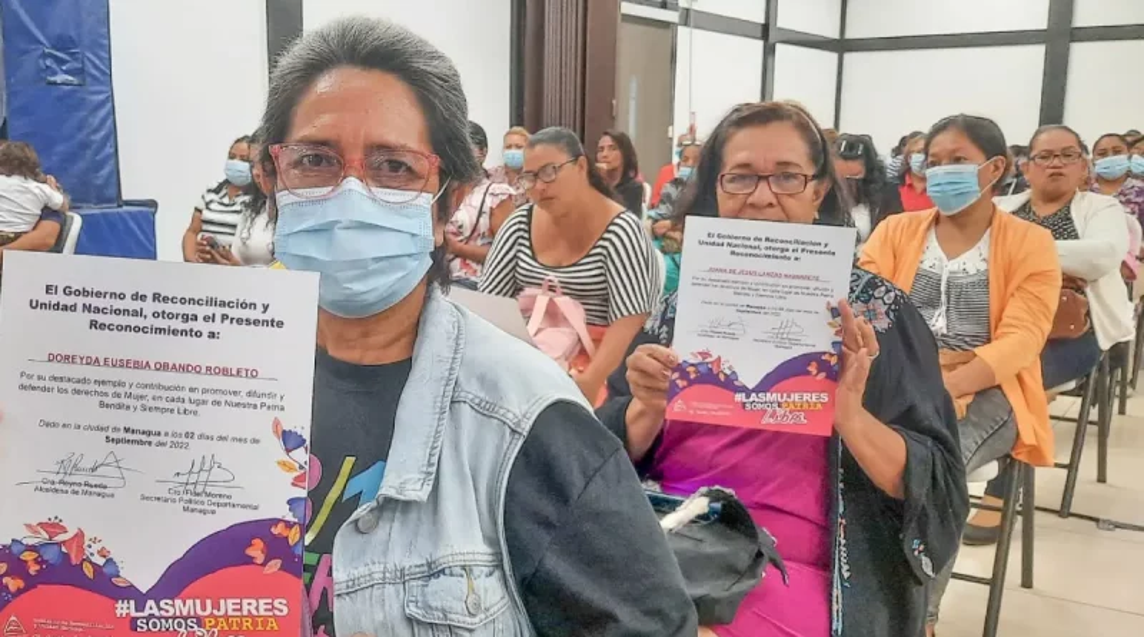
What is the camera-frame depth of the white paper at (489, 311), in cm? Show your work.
Edges: (449, 292), (531, 338)
Physical size across the view ≈ 14.3 cm
Apparent size = √((531 - 449)² + (338 - 292)²) = 94 px
Focal length ≈ 950 px
Distance = focal length · physical size / apparent size = 950 · 14.3 / 94 = 144.5 cm
